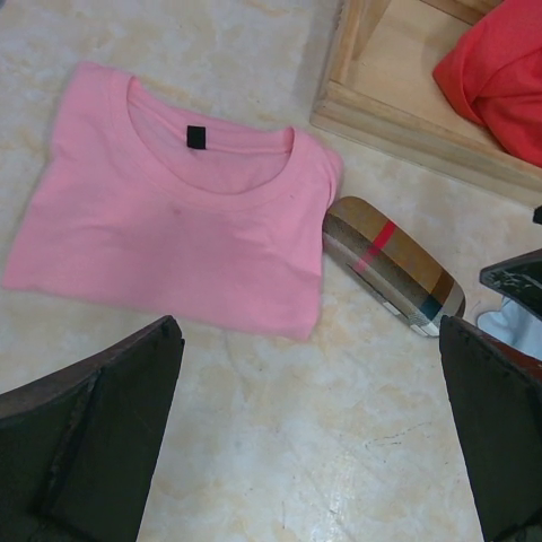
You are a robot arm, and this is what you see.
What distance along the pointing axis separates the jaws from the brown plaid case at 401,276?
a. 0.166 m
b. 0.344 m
a.
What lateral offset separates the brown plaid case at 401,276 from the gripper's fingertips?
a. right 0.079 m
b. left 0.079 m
a.
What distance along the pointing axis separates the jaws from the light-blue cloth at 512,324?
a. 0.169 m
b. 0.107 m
a.
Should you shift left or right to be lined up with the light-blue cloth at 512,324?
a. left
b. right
b.
